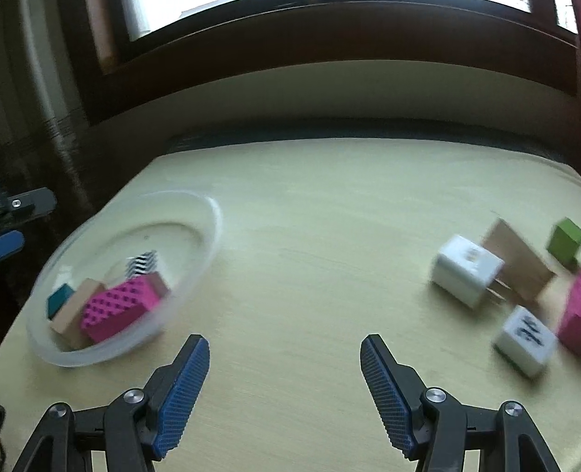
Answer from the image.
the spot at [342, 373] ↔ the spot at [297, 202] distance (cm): 16.7
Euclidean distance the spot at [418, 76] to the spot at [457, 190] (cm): 27.5
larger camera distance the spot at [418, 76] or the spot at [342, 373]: spot at [418, 76]
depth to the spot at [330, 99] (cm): 45.5
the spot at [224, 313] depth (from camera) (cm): 17.0
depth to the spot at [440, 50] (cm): 34.6
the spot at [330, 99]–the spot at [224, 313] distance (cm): 42.0
